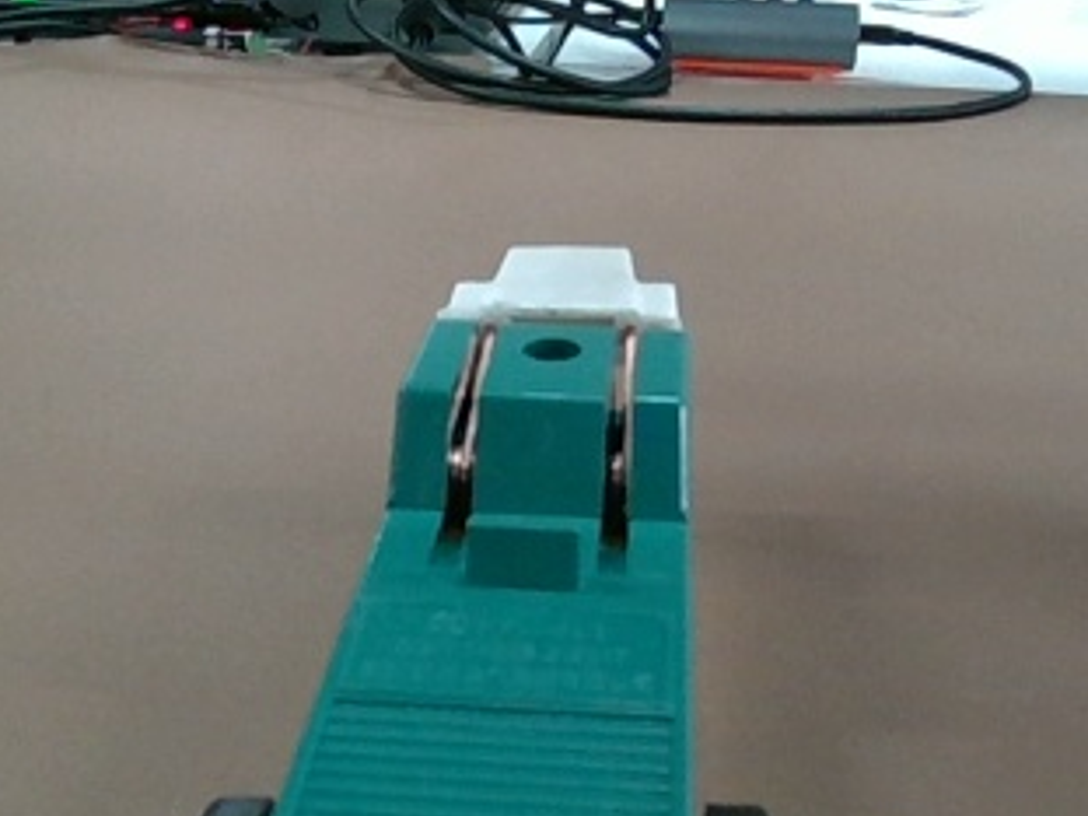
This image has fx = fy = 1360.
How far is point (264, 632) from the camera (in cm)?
21.9
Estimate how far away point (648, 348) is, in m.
0.205
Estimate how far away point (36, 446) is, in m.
0.275
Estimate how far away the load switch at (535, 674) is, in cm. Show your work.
Actual size: about 4.3 cm
Edges: (327, 674), (690, 674)
Size in the image = 690 - 327 = 363 px
Distance from the camera = focal length * actual size / size in the image = 1360 * 4.3 / 363 = 16.1 cm
